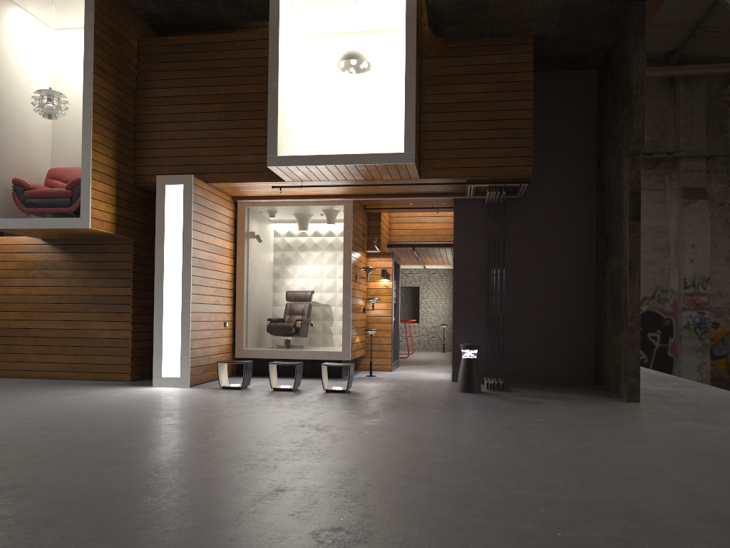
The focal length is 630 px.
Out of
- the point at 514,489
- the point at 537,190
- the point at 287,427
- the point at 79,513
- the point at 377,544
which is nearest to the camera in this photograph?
the point at 377,544

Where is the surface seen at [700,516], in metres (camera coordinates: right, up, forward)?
(1.82, -1.14, 3.43)

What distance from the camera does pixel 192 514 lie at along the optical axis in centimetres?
334

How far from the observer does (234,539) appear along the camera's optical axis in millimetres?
2987

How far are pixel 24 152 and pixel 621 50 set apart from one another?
8.73 meters

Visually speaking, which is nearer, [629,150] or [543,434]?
[543,434]

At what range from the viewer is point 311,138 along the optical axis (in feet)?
33.5

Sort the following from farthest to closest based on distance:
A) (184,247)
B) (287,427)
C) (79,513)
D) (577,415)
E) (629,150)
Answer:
(184,247)
(629,150)
(577,415)
(287,427)
(79,513)

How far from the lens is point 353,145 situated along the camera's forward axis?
1011 centimetres

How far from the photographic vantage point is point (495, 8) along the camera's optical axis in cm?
819

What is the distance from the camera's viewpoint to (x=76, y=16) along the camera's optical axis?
31.8ft

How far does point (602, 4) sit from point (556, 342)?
16.1 feet

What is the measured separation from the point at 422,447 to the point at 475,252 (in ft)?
19.0

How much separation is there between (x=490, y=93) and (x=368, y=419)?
17.1 feet

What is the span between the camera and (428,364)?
1400cm

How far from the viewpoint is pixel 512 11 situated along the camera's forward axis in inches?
326

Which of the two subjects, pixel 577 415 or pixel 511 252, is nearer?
pixel 577 415

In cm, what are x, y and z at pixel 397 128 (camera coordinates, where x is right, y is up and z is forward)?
(51, 281, 1001)

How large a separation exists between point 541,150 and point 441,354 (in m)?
8.50

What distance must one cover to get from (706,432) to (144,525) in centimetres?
517

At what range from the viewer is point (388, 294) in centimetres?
1220

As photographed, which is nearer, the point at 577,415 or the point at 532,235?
the point at 577,415

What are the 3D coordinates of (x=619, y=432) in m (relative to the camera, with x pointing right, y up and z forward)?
(2.39, -1.19, 5.92)
